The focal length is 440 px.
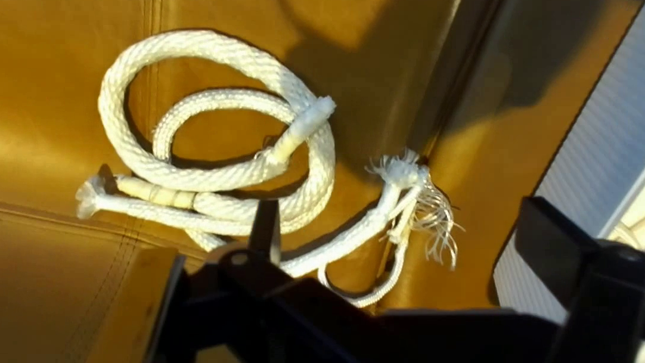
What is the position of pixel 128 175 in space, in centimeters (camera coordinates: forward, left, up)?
(35.4, 15.7, 0.5)

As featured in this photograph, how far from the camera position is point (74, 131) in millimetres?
342

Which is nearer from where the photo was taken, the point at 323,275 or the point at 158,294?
the point at 158,294

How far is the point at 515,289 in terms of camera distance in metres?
0.310

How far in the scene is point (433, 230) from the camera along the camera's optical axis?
0.344 m

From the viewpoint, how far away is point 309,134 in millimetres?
292

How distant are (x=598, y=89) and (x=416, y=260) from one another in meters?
0.177

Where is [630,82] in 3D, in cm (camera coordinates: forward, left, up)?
(24.5, -17.3, 5.6)

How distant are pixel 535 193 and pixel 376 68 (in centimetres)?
15.0

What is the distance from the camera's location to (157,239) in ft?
1.201

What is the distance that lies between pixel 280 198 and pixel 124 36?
16.0 cm

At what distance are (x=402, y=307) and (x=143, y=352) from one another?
31.8cm

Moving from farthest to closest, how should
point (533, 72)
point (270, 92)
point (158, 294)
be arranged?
point (270, 92)
point (533, 72)
point (158, 294)

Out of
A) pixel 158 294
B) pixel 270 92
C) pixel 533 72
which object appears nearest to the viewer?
pixel 158 294

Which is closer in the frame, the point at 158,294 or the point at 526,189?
the point at 158,294

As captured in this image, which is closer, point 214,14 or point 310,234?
point 214,14

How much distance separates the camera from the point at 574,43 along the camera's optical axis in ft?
0.885

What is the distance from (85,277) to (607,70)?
15.73 inches

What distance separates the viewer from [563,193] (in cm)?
28.1

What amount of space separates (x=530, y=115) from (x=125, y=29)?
0.932 ft

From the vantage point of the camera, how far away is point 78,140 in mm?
346

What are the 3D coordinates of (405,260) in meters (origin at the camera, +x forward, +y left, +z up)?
(0.358, -0.068, -0.064)

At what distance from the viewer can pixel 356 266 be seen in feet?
1.168
